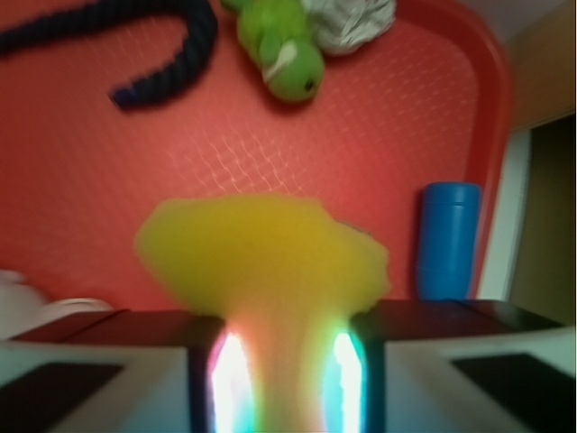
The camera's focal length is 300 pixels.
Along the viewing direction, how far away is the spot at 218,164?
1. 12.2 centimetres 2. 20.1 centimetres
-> 2
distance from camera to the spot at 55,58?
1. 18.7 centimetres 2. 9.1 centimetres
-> 1
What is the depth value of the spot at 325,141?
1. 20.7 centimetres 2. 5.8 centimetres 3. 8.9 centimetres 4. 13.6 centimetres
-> 1
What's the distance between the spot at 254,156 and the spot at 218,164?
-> 2.5 centimetres.
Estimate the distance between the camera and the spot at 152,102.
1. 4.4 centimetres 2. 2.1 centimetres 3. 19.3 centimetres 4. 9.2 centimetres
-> 3
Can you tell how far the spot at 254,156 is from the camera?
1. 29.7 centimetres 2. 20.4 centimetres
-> 2
